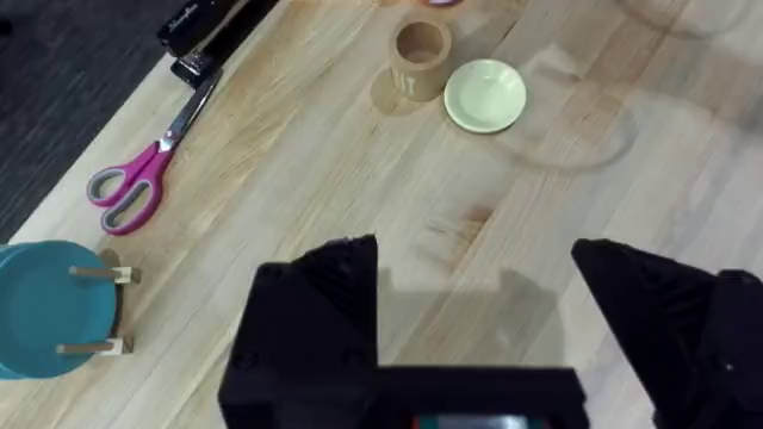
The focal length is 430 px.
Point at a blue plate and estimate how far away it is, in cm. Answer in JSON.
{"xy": [56, 304], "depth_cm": 37.0}
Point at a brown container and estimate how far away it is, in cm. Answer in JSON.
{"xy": [422, 39], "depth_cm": 42.2}
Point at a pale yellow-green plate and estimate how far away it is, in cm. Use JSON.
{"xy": [485, 91], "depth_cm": 43.7}
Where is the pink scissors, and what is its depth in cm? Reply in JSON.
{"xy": [141, 173], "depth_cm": 45.2}
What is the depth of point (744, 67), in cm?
41.9
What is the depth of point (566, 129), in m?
0.424
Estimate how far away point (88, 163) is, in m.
0.474
